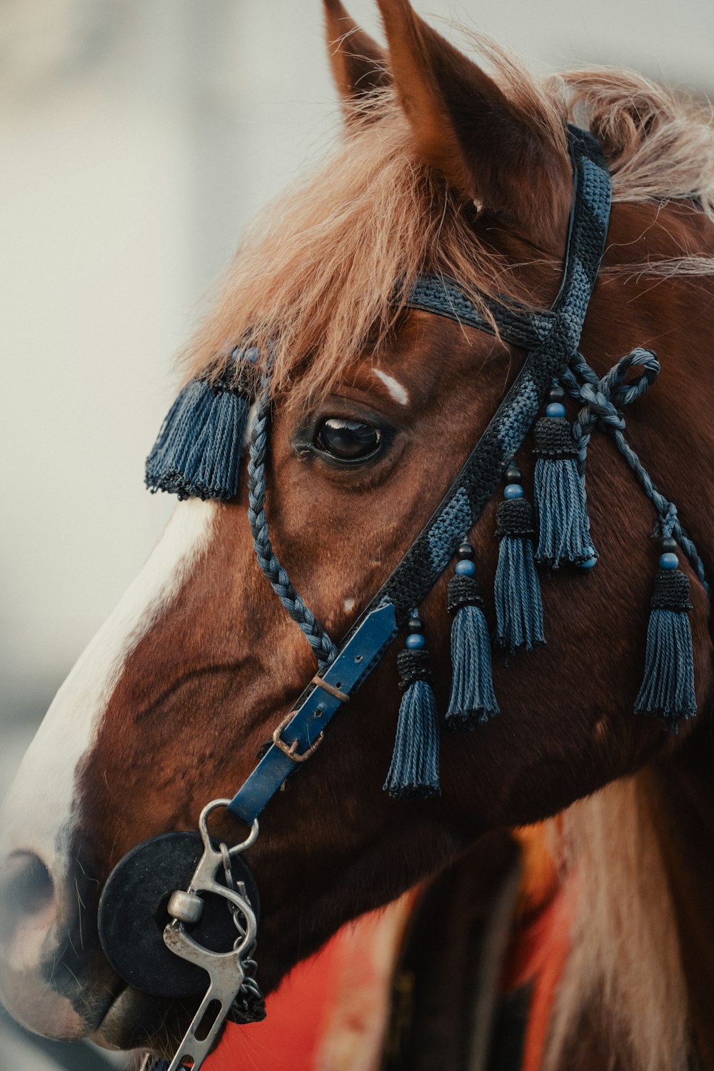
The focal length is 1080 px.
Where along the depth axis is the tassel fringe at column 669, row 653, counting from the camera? about 624 millimeters
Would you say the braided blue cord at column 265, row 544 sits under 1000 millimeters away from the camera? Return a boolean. true
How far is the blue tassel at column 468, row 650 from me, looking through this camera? about 605 millimeters
